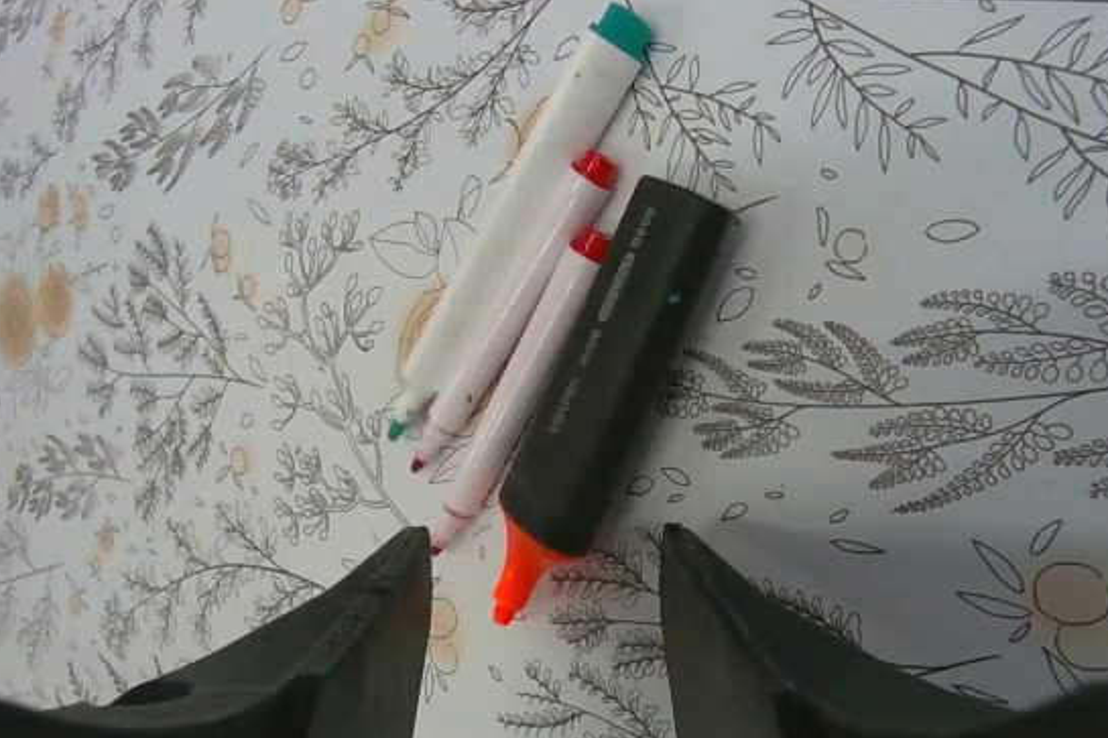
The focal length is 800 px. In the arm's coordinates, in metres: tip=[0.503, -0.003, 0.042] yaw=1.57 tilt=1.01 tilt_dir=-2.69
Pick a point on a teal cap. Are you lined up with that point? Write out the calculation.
Teal cap: at (619, 27)
Going straight down, the gripper lands at: (590, 538)
Offset right in the image ~ 0.006 m
Offset up in the image ~ 0.102 m
Image right, in the arm's axes = (cos(yaw), sin(yaw)) = (cos(1.57), sin(1.57)) = (0.001, 1.000)
Image up, in the arm's axes = (-sin(yaw), cos(yaw)) = (-1.000, 0.001)
Move = offset right * image right + offset up * image up = 0.006 * (0.001, 1.000) + 0.102 * (-1.000, 0.001) = (-0.102, 0.006) m
Target = tip + move = (0.503, -0.003) + (-0.102, 0.006) = (0.401, 0.003) m
Length of the move = sqrt((-0.102)**2 + 0.006**2) = 0.102 m
Lined up (within 0.02 m)? 0.102 >= 0.02, so no
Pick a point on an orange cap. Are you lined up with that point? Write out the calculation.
Orange cap: at (527, 558)
Going straight down, the gripper lands at: (590, 538)
Offset right in the image ~ -0.016 m
Offset up in the image ~ -0.005 m
Image right, in the arm's axes = (cos(yaw), sin(yaw)) = (cos(1.57), sin(1.57)) = (0.001, 1.000)
Image up, in the arm's axes = (-sin(yaw), cos(yaw)) = (-1.000, 0.001)
Move = offset right * image right + offset up * image up = -0.016 * (0.001, 1.000) + (-0.005) * (-1.000, 0.001) = (0.005, -0.016) m
Target = tip + move = (0.503, -0.003) + (0.005, -0.016) = (0.508, -0.019) m
Length of the move = sqrt(0.005**2 + (-0.016)**2) = 0.017 m
Lined up (within 0.02 m)? 0.017 < 0.02, so yes
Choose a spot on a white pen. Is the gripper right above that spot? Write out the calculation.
White pen: at (523, 383)
Going straight down, the gripper lands at: (590, 538)
Offset right in the image ~ -0.022 m
Offset up in the image ~ 0.032 m
Image right, in the arm's axes = (cos(yaw), sin(yaw)) = (cos(1.57), sin(1.57)) = (0.001, 1.000)
Image up, in the arm's axes = (-sin(yaw), cos(yaw)) = (-1.000, 0.001)
Move = offset right * image right + offset up * image up = -0.022 * (0.001, 1.000) + 0.032 * (-1.000, 0.001) = (-0.032, -0.022) m
Target = tip + move = (0.503, -0.003) + (-0.032, -0.022) = (0.471, -0.025) m
Length of the move = sqrt((-0.032)**2 + (-0.022)**2) = 0.039 m
Lined up (within 0.02 m)? 0.039 >= 0.02, so no
